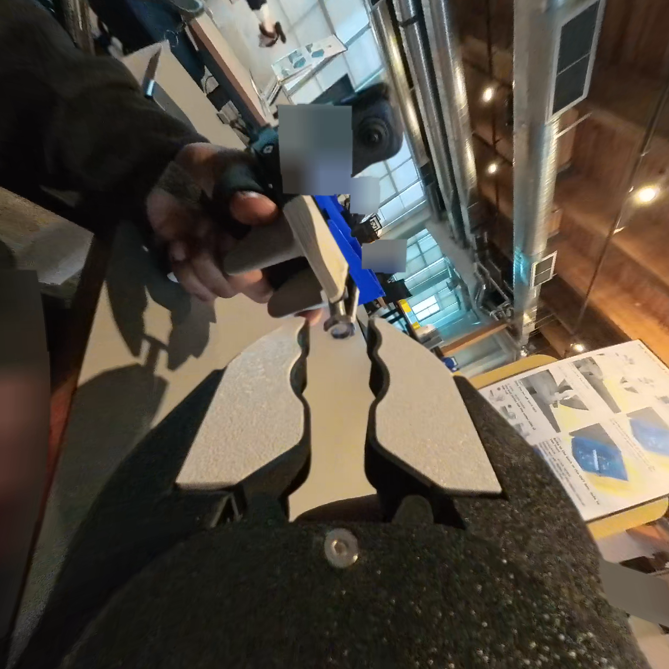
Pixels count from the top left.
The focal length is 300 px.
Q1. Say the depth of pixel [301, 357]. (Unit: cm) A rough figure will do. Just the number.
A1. 10

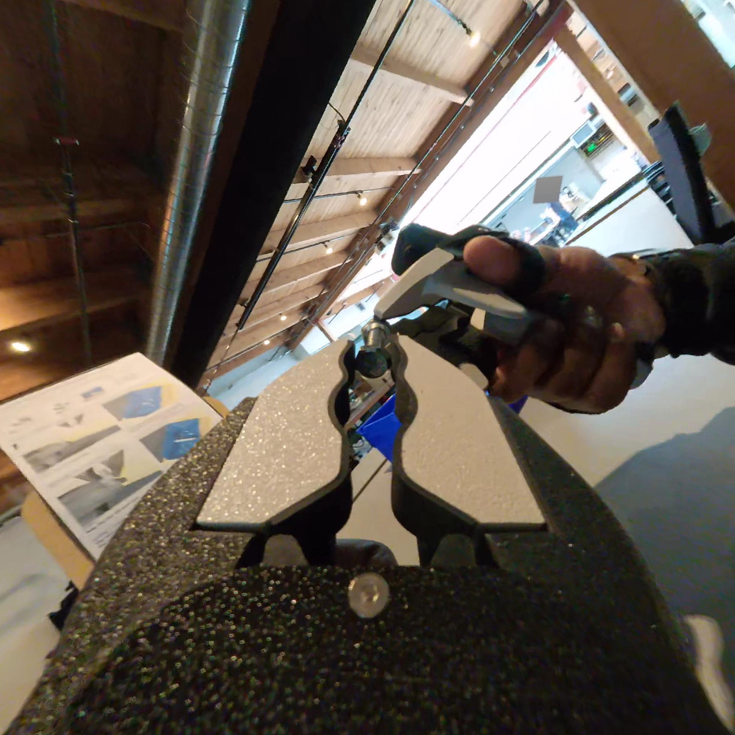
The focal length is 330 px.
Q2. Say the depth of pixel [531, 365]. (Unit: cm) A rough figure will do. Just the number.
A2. 18

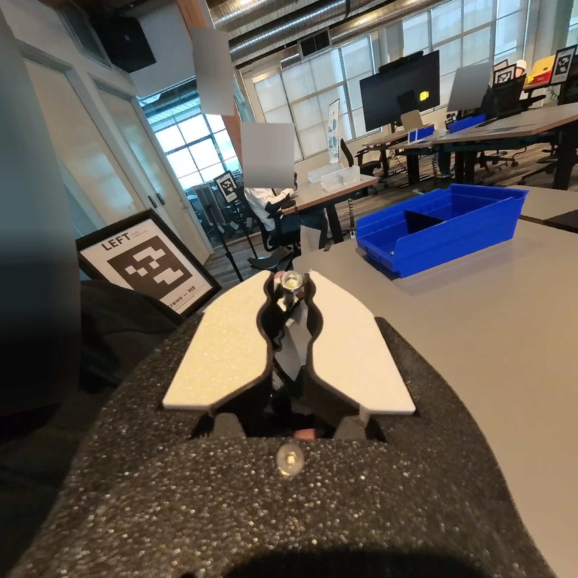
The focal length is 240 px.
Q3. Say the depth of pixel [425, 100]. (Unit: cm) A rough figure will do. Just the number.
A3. 476

